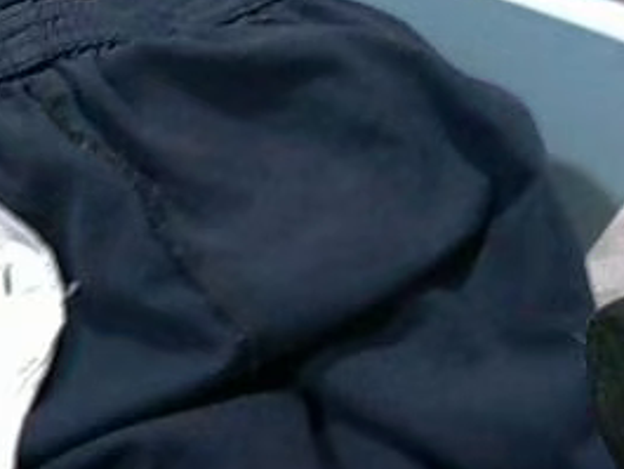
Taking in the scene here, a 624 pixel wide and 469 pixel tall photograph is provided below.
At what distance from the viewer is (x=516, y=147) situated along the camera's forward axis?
31.4cm

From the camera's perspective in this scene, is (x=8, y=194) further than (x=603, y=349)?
Yes

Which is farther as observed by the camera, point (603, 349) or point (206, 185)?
point (206, 185)

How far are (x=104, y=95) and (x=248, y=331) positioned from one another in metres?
0.09

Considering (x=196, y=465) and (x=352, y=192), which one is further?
(x=352, y=192)

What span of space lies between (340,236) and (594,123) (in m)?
0.19

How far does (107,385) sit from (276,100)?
0.11 m

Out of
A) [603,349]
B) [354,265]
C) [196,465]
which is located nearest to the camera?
[603,349]

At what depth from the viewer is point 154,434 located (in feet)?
0.78

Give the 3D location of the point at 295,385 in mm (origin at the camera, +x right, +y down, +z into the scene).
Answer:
(-5, 42, 263)

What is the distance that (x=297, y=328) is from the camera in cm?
25.9

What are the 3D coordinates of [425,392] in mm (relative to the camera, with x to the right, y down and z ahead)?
(31, 44, 271)

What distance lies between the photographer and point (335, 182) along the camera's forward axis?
0.986 feet

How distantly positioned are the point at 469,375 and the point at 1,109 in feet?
0.53

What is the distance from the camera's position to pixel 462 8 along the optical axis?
42.2 cm

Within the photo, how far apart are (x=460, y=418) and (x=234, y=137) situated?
4.35 inches

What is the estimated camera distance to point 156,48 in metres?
0.31

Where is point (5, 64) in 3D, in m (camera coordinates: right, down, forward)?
(-0.100, -0.055, 0.303)

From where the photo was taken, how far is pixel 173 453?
238mm

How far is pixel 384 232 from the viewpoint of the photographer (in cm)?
28.9

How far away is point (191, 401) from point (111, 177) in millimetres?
71

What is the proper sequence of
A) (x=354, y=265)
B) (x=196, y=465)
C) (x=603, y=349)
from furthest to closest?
(x=354, y=265) → (x=196, y=465) → (x=603, y=349)

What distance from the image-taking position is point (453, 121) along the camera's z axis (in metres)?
0.32
